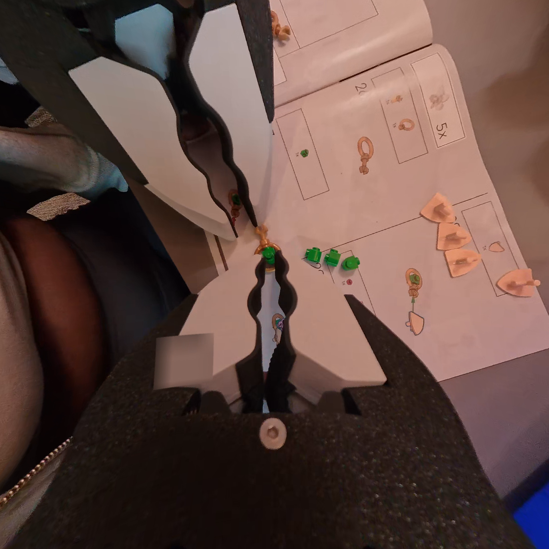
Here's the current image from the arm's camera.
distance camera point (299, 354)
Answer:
About 7.0 centimeters from the camera.
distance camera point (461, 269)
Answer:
About 13.7 centimeters from the camera.
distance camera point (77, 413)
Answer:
About 17.2 centimeters from the camera.
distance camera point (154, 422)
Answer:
About 5.4 centimeters from the camera.
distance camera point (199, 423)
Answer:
About 5.1 centimeters from the camera.
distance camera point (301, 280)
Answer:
About 10.3 centimeters from the camera.
